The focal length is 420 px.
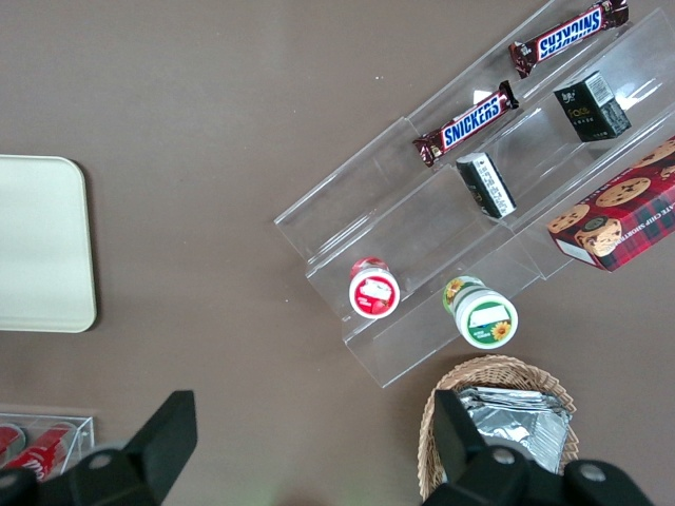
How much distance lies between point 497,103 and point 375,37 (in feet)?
0.610

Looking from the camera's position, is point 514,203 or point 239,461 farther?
point 239,461

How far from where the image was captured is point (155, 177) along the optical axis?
0.585 m

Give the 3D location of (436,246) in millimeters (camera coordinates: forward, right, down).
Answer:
(605, 133, -5)

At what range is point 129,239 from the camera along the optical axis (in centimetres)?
60.4

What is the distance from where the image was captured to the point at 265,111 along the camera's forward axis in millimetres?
567

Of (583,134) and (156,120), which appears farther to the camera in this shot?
(156,120)

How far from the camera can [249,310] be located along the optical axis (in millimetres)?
624

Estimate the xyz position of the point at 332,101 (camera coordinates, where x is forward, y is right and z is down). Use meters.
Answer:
(0.565, -0.015, -0.200)

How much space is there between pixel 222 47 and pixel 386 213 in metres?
0.308

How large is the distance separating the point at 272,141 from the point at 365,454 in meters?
0.503

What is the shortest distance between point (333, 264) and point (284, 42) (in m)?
0.298

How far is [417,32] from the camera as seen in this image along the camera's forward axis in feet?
1.803

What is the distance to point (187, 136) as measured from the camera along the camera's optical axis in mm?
573

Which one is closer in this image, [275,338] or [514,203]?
[514,203]

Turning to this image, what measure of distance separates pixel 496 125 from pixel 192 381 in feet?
1.887

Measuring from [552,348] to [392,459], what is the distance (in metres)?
0.303

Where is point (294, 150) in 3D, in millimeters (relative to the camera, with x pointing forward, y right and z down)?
(578, -68, -138)

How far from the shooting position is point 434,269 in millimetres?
601

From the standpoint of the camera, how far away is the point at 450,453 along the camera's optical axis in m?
0.120

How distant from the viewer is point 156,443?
11.3cm

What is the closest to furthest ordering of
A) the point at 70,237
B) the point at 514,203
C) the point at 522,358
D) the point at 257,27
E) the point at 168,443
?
the point at 168,443 → the point at 514,203 → the point at 257,27 → the point at 70,237 → the point at 522,358

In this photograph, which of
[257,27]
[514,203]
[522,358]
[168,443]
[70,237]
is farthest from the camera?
[522,358]
